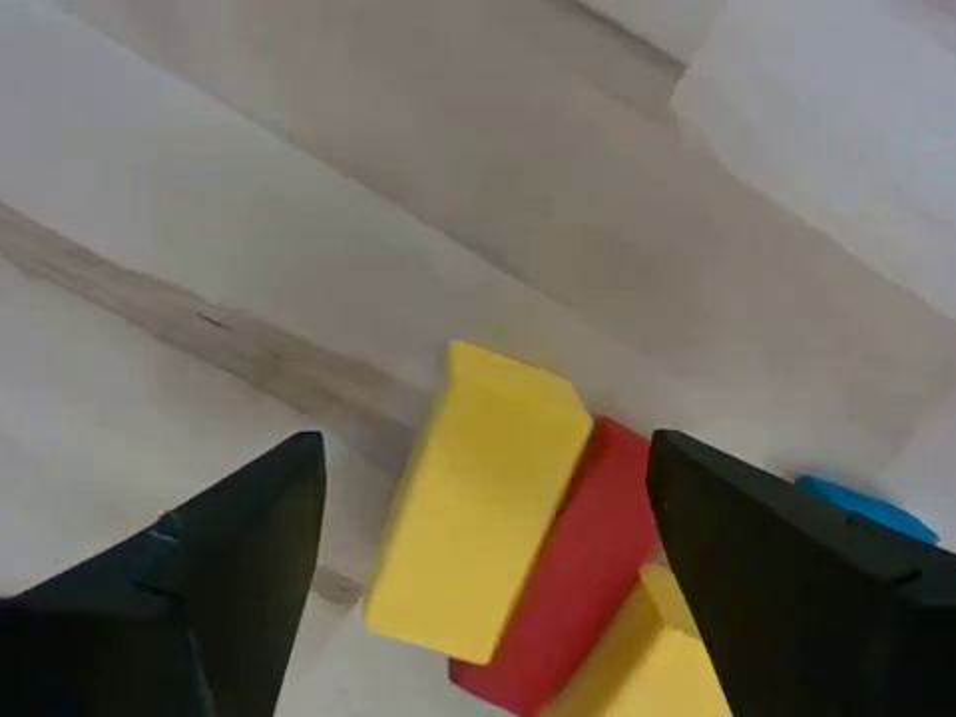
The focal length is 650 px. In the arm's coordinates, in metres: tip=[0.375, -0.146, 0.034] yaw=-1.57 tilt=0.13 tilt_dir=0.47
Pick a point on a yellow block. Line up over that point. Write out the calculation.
Yellow block: pixel (475, 498)
Going straight down, the gripper lands at: (502, 430)
Gap right in the picture ≈ -0.005 m
Gap up in the picture ≈ -0.015 m
Picture right, in the arm's axes = (cos(yaw), sin(yaw)) = (cos(-1.57), sin(-1.57)) = (0.001, -1.000)
Picture up, in the arm's axes = (-sin(yaw), cos(yaw)) = (1.000, 0.001)
Move = gap right × picture right + gap up × picture up = -0.005 × (0.001, -1.000) + (-0.015) × (1.000, 0.001) = (-0.015, 0.005) m
New position = tip + move = (0.375, -0.146) + (-0.015, 0.005) = (0.360, -0.141) m
Distance to move = √((-0.015)² + 0.005²) = 0.016 m
Lined up already (within 0.02 m)? 0.016 < 0.02, so yes
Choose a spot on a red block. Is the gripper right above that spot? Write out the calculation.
Red block: pixel (574, 568)
Going straight down, the gripper lands at: (502, 430)
Gap right in the picture ≈ 0.018 m
Gap up in the picture ≈ -0.041 m
Picture right, in the arm's axes = (cos(yaw), sin(yaw)) = (cos(-1.57), sin(-1.57)) = (0.001, -1.000)
Picture up, in the arm's axes = (-sin(yaw), cos(yaw)) = (1.000, 0.001)
Move = gap right × picture right + gap up × picture up = 0.018 × (0.001, -1.000) + (-0.041) × (1.000, 0.001) = (-0.041, -0.018) m
New position = tip + move = (0.375, -0.146) + (-0.041, -0.018) = (0.334, -0.164) m
Distance to move = √((-0.041)² + (-0.018)²) = 0.045 m
Lined up (within 0.02 m)? 0.045 ≥ 0.02, so no
